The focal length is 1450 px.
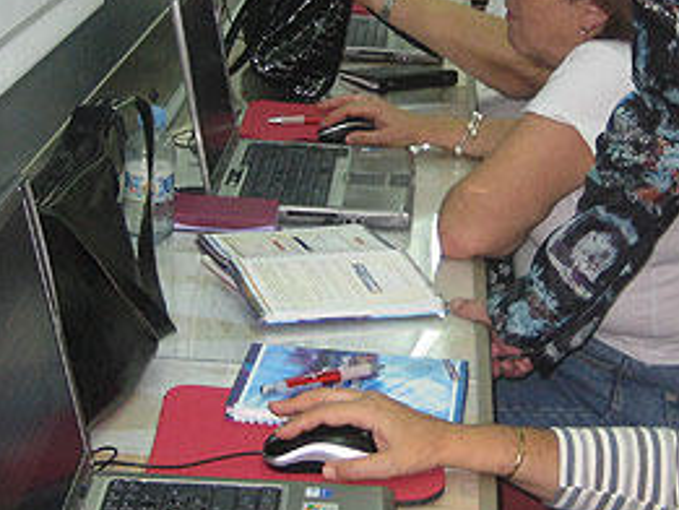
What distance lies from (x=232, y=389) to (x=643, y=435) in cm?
48

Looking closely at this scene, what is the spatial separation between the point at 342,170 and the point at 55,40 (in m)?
0.79

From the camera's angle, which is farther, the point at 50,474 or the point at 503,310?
the point at 503,310

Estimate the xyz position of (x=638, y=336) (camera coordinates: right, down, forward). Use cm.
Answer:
(48, 13, 229)

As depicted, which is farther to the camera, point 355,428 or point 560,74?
point 560,74

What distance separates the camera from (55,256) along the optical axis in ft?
5.12

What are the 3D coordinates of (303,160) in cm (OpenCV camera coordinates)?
(-6, -17, 257)

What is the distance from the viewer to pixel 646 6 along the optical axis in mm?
2010

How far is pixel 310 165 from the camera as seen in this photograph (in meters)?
2.54

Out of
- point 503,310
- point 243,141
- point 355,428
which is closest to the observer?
point 355,428

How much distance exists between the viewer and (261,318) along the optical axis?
1914 millimetres

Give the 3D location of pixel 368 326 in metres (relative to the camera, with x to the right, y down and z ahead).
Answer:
(0.04, 0.09, 1.93)

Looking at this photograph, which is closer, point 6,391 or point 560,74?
point 6,391

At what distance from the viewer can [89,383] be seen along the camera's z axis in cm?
162

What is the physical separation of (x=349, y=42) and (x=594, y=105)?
1390 millimetres

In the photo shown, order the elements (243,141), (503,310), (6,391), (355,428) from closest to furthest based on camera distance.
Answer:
(6,391), (355,428), (503,310), (243,141)

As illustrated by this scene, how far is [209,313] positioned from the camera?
197 centimetres

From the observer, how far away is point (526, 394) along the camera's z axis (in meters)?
2.30

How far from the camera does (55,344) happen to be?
1.45 m

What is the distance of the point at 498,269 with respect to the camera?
2.80 meters

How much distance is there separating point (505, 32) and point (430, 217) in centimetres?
72

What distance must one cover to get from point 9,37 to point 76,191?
0.19 m

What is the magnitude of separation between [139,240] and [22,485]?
718 mm
